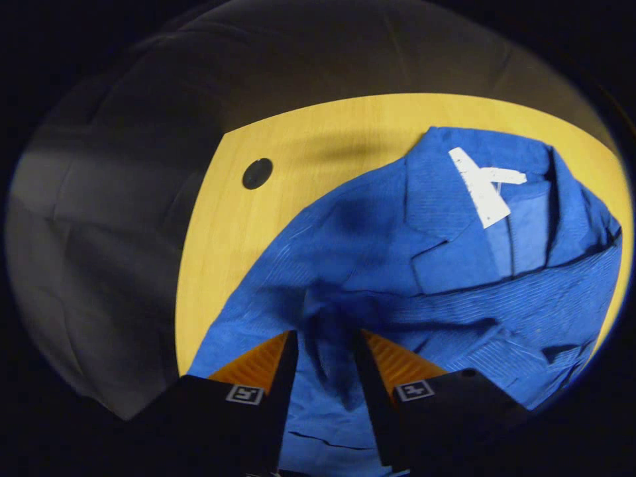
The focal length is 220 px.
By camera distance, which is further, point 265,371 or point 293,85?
point 293,85

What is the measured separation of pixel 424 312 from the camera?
14.5 cm

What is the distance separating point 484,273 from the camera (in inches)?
5.23

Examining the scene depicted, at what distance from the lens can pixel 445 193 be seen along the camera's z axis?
0.529 ft

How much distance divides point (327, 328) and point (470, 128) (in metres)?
0.275

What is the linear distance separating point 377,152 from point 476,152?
11.0cm

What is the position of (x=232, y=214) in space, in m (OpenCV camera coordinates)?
(-0.118, -0.038, 0.273)

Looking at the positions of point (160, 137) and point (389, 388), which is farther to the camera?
point (160, 137)

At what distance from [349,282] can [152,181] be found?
49.0 cm

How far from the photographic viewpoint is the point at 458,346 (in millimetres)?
120

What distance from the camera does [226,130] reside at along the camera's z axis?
341 mm

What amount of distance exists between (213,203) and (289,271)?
193 mm

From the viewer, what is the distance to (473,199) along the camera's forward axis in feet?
0.492

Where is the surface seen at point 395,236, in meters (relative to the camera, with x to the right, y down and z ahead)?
(0.067, -0.002, 0.173)

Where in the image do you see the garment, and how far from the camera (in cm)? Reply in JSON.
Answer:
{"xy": [421, 265], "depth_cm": 15.8}

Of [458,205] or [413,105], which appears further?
[413,105]

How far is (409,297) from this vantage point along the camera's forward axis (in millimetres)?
156

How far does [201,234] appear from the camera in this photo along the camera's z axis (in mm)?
293
